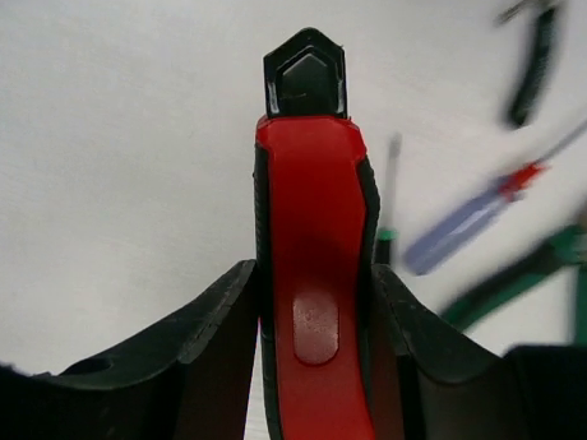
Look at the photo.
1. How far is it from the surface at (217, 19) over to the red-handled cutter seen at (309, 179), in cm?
Close to 13 centimetres.
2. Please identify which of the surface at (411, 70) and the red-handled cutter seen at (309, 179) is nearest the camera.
Should be the red-handled cutter seen at (309, 179).
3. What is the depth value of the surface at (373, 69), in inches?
Roughly 9 inches from the viewpoint.
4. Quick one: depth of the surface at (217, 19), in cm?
22 centimetres, roughly.
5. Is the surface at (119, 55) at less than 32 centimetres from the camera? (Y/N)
Y.
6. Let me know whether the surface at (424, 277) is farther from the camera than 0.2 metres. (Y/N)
Y.
